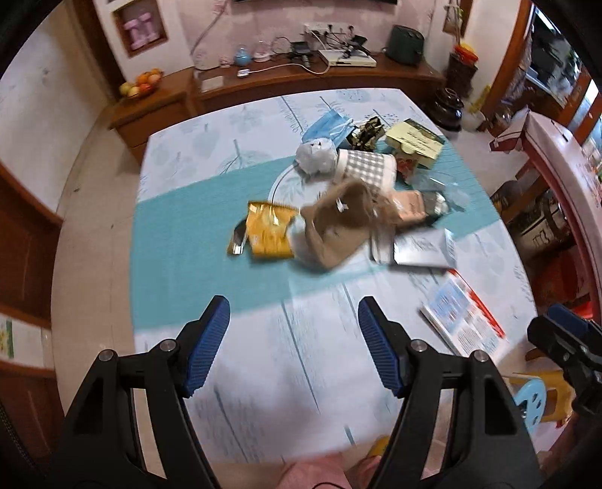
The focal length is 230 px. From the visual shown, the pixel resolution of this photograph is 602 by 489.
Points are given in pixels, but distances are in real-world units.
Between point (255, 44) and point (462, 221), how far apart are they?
5.307 feet

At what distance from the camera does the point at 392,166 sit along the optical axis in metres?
0.32

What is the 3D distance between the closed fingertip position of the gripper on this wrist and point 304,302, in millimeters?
166

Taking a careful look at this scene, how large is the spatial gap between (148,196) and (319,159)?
31.9 cm

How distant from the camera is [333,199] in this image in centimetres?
25.1

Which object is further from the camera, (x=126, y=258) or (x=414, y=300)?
(x=126, y=258)

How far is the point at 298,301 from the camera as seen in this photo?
0.29 meters

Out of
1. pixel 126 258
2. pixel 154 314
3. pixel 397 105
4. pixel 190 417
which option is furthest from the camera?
pixel 126 258

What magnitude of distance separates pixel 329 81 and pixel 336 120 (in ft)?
3.53

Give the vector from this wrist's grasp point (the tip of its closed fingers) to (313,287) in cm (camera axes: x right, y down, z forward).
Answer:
(2.4, 3.0, 16.6)

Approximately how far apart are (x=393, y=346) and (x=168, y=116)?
132.4cm

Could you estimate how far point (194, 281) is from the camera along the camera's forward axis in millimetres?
304

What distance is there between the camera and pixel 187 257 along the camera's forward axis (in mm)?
319

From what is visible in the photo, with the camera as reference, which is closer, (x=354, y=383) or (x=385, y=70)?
(x=354, y=383)

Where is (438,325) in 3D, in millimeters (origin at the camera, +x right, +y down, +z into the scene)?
(193, 119, 253)

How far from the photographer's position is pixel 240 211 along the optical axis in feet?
1.14

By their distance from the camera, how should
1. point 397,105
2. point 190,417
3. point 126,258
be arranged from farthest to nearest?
point 126,258 → point 397,105 → point 190,417

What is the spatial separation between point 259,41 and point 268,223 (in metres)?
1.56

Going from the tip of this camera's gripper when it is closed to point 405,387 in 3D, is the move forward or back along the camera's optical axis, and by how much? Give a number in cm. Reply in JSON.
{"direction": "back", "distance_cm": 7.0}

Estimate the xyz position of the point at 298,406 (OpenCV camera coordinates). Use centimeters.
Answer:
(0.4, 20.8, 23.1)

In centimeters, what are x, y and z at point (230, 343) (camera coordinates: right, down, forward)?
(-8.3, 13.7, 26.8)

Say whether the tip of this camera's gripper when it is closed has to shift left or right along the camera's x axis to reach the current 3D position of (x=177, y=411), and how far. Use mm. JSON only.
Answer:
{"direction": "left", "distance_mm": 35}

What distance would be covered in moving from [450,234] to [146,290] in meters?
0.48

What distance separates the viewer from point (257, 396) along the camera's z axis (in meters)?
0.24

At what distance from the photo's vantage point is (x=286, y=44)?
1.17m

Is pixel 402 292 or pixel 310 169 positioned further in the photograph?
pixel 310 169

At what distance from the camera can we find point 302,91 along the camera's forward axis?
1.17m
